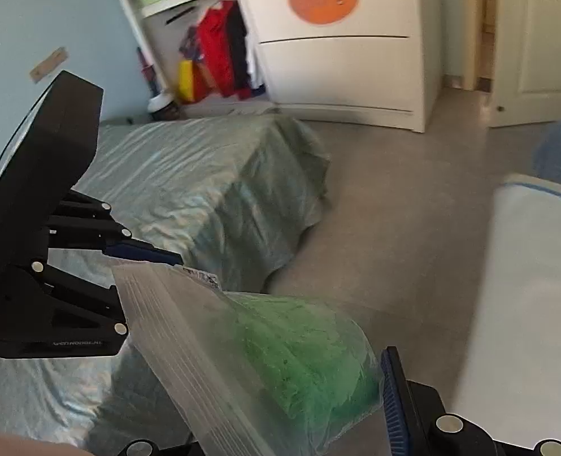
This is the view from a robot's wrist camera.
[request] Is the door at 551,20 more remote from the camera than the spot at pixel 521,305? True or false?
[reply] True.
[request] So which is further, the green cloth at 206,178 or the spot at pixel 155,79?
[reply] The spot at pixel 155,79, by depth.
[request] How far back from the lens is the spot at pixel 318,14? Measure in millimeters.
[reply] It's roughly 1353 millimeters from the lens.
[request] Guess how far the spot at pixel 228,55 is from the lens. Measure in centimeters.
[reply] Maybe 183.7 centimeters.
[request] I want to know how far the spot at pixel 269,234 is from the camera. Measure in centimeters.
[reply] About 108.1 centimeters from the camera.
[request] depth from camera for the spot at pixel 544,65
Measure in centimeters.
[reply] Roughly 116.1 centimeters.
